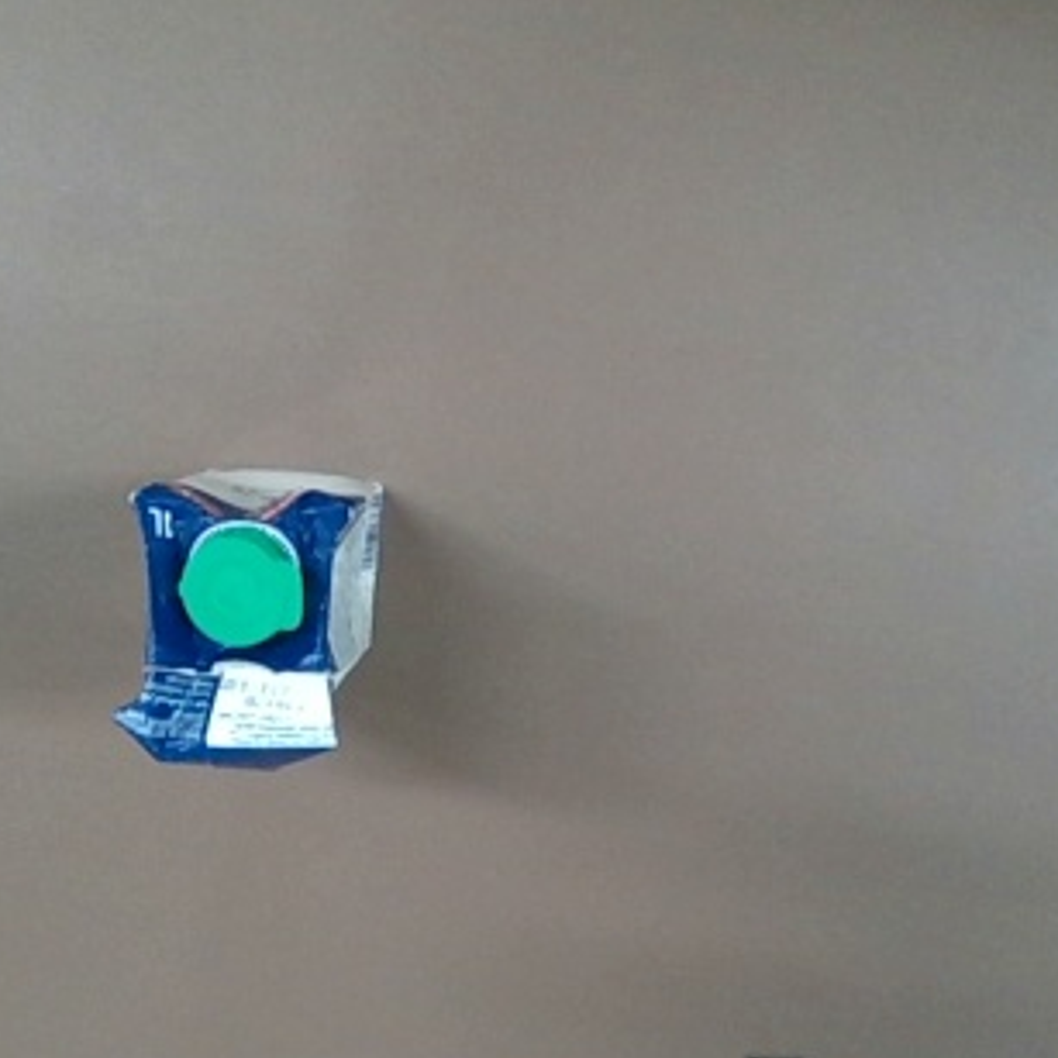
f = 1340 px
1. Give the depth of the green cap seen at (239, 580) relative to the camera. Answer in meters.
0.359m.
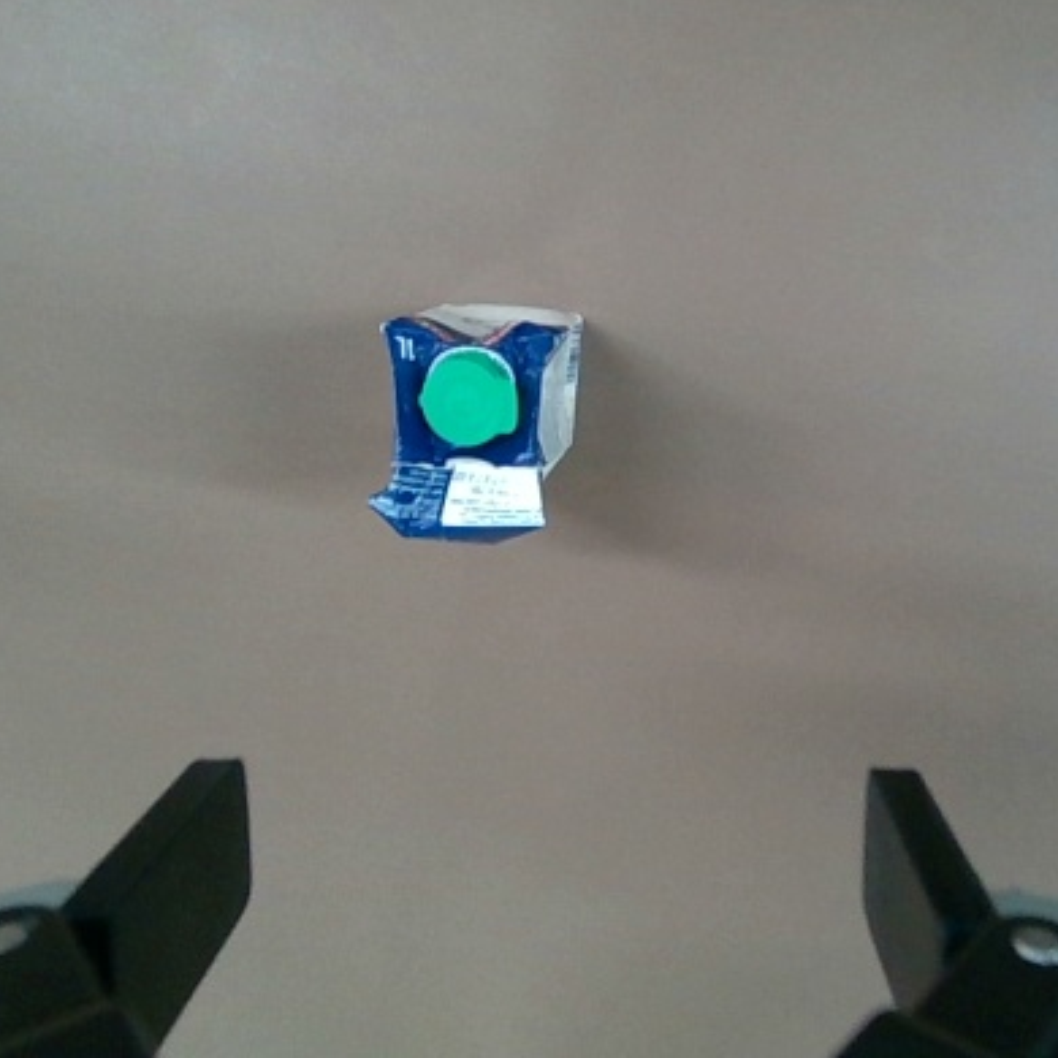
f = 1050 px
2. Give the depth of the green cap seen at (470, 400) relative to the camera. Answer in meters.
0.357m.
